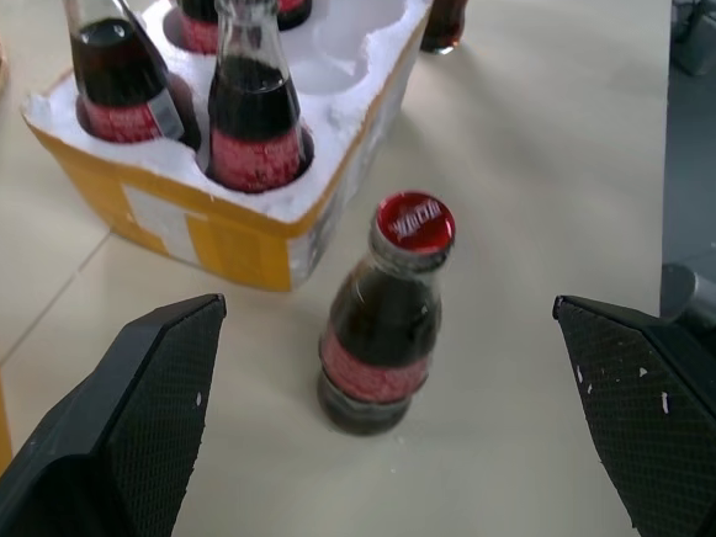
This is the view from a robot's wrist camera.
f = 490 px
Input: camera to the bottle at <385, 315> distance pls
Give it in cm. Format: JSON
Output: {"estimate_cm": 19}
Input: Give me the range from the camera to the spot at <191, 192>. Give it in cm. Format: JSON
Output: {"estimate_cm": 24}
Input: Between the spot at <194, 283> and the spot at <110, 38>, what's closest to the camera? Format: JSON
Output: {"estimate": "spot at <110, 38>"}
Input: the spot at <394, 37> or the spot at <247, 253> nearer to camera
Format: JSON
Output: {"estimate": "spot at <247, 253>"}
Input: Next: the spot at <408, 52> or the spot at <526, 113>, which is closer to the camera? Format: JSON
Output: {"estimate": "spot at <408, 52>"}
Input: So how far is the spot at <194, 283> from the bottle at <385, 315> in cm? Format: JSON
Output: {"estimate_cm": 17}
